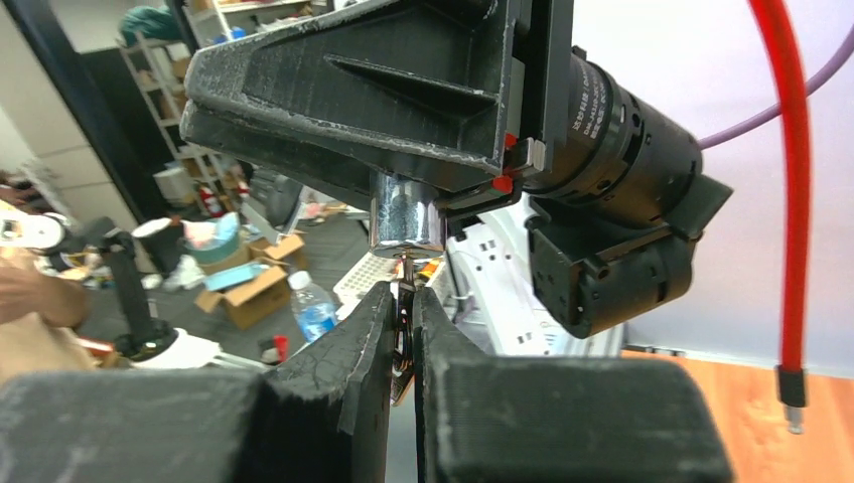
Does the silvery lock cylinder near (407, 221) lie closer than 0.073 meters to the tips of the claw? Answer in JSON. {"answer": true}
